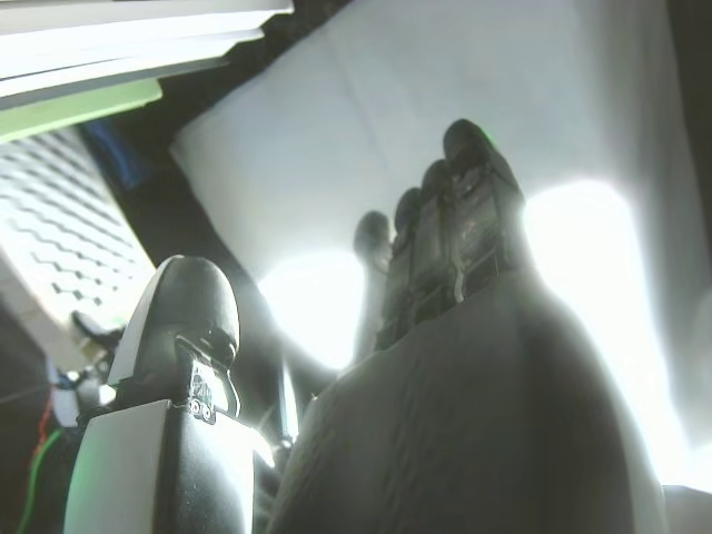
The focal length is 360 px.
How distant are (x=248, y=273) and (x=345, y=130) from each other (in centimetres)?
29.2

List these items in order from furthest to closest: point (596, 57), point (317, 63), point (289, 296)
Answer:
point (289, 296), point (317, 63), point (596, 57)

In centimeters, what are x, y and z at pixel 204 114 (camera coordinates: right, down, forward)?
(-20.6, -19.8, 42.6)

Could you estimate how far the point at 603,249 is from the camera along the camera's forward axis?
0.963 ft

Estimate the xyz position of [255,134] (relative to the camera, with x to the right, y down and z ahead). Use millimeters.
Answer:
(-139, -166, 404)

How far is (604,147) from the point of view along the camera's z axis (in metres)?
0.253

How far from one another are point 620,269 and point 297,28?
34.1 centimetres

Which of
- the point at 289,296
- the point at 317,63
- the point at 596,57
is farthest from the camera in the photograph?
the point at 289,296

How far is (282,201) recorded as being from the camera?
0.437m

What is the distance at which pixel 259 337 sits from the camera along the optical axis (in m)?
0.639

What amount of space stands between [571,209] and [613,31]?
118 millimetres

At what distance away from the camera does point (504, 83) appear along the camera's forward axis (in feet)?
0.864

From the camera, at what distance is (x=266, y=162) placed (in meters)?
0.418

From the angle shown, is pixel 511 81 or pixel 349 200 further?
pixel 349 200

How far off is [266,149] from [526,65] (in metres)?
0.276

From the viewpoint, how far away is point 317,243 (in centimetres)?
44.4

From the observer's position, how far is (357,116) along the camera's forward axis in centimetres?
33.4

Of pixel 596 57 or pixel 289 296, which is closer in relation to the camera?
pixel 596 57

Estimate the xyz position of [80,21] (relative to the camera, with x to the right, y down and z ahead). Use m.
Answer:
(-0.106, -0.093, 0.125)

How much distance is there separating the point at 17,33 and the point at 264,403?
597 millimetres

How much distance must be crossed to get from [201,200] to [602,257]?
492 millimetres

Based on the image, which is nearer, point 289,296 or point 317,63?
point 317,63

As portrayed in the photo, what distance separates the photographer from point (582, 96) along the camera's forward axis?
0.242 metres
